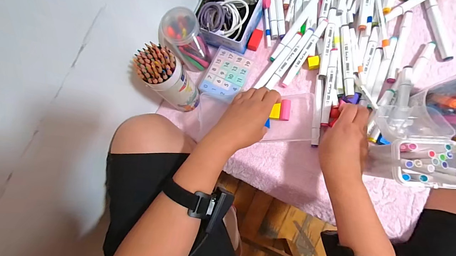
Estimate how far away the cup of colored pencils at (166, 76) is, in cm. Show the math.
Edges: (138, 50), (196, 107)
Actual span ≈ 14.5 cm
Span in pixels = √((196 − 138)² + (107 − 50)²) = 81 px
Focal length ≈ 220 px
Depth = focal length × actual span / span in pixels = 220 × 14.5 / 81 = 39.4 cm
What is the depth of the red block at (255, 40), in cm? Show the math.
Edges: (259, 29), (250, 50)
Actual span ≈ 5.0 cm
Span in pixels = √((259 − 250)² + (50 − 29)²) = 23 px
Depth = focal length × actual span / span in pixels = 220 × 5.0 / 23 = 47.8 cm
